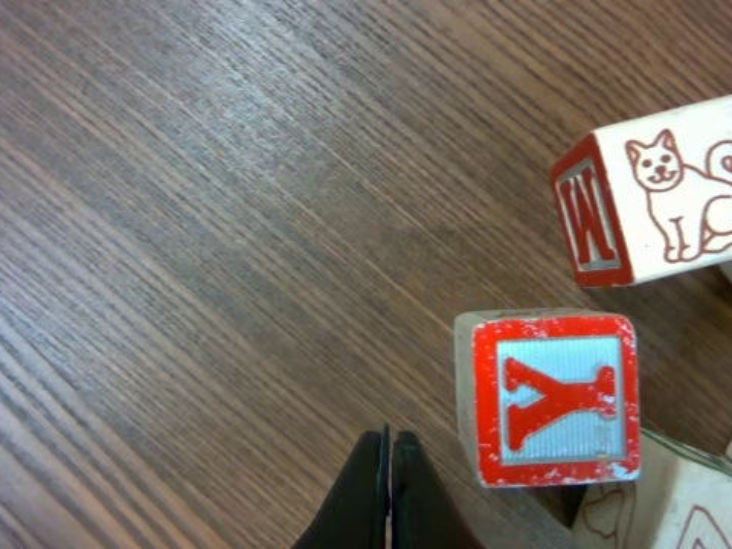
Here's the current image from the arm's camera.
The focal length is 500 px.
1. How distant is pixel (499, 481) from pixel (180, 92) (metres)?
0.115 metres
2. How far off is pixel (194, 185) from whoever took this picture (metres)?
0.124 metres
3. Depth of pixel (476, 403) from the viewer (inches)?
3.4 inches
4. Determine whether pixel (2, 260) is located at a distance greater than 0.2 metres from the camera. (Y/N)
N
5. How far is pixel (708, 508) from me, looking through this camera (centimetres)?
8.5 centimetres
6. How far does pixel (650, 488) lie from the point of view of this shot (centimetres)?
9.0 centimetres
